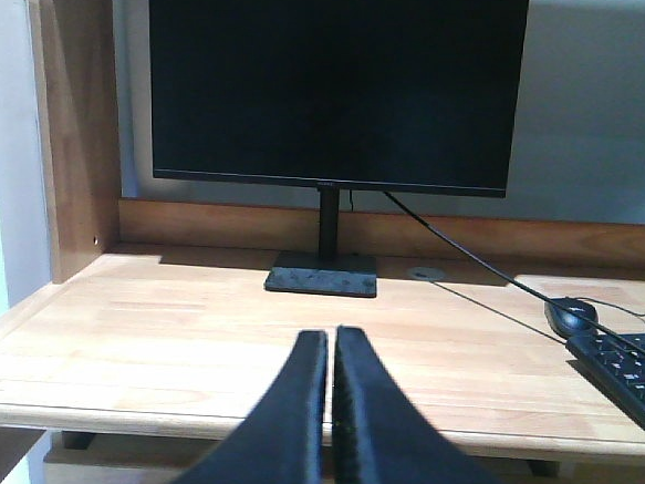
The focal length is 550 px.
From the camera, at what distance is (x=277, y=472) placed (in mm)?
67

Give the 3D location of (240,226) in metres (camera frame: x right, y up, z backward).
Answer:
(-0.142, 0.027, -0.967)

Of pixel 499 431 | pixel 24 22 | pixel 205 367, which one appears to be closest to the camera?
pixel 499 431

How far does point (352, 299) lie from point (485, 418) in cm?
29.0

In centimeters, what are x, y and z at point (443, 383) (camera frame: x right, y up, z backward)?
(12.6, -14.8, -57.5)

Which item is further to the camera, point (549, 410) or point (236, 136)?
point (236, 136)

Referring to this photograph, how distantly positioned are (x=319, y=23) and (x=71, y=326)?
1.637ft

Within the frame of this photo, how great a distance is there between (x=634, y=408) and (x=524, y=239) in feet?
1.552

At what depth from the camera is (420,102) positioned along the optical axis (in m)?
0.766

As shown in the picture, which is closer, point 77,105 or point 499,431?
point 499,431

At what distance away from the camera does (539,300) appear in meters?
0.808

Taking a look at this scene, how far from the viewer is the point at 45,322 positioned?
2.194ft

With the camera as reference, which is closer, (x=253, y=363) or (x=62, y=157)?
(x=253, y=363)

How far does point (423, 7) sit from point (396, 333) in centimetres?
43.4

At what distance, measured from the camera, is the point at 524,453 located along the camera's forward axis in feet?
1.638

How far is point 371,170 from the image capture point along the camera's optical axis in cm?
78.6

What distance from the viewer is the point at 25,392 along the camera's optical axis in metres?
0.539

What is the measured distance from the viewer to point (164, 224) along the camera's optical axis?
0.967 m

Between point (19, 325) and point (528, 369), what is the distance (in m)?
0.587

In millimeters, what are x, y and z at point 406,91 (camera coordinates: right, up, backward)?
(118, 209, -761)

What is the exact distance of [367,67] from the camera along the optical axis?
0.754 metres

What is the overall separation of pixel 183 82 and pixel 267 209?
10.47 inches

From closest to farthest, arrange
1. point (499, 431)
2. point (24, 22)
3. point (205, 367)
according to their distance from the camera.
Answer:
point (499, 431) → point (205, 367) → point (24, 22)
